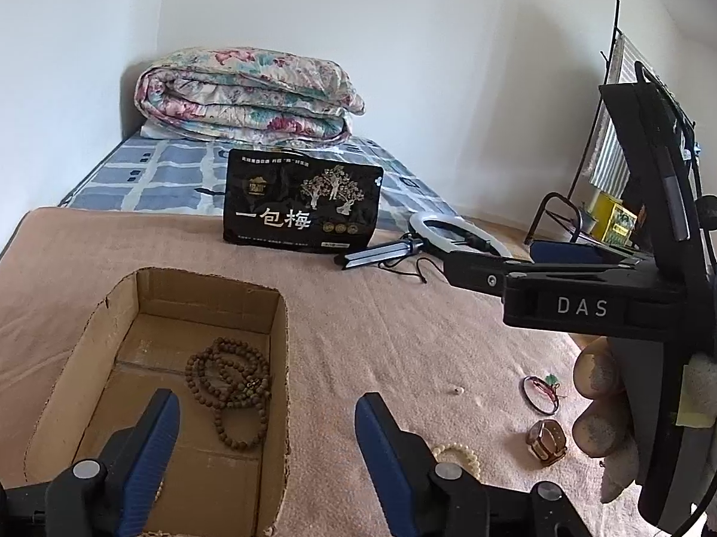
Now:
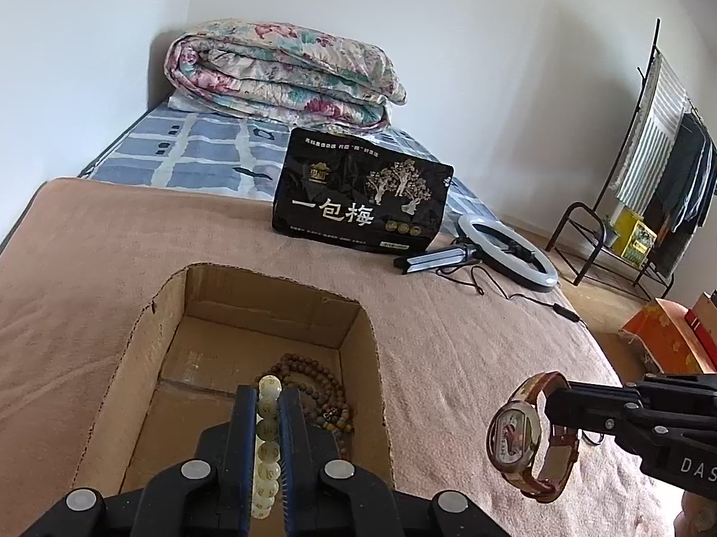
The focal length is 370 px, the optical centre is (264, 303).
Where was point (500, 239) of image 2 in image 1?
[455, 232]
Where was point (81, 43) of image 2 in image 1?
[53, 87]
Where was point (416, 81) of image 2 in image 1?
[380, 90]
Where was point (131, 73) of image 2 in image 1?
[103, 107]
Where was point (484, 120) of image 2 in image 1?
[450, 121]
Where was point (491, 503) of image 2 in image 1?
hidden
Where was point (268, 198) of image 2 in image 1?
[221, 212]
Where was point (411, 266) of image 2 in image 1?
[350, 262]
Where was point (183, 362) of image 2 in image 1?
[135, 347]
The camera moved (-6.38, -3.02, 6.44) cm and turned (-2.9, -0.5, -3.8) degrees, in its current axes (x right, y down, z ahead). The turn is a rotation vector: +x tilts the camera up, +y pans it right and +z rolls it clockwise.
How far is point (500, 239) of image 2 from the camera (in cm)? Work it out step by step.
In image 1: (455, 232)
Lens distortion: too large to triangulate
Depth ≈ 73.1 cm
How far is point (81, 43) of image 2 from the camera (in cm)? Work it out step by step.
In image 1: (53, 87)
Lens distortion: too large to triangulate
Depth ≈ 44.1 cm
